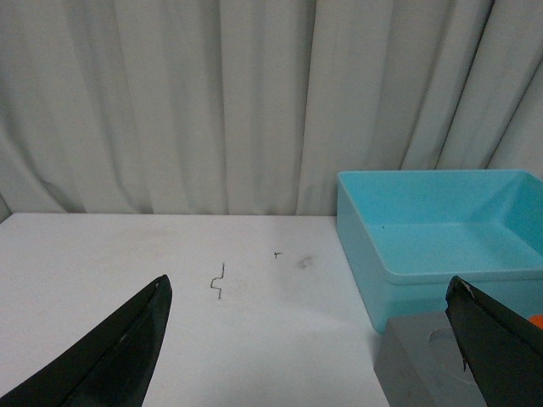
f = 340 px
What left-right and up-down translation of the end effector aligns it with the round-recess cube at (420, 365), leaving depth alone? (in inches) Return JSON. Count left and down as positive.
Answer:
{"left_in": -4.4, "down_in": 6.9}
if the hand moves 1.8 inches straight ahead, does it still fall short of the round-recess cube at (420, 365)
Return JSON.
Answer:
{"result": true}
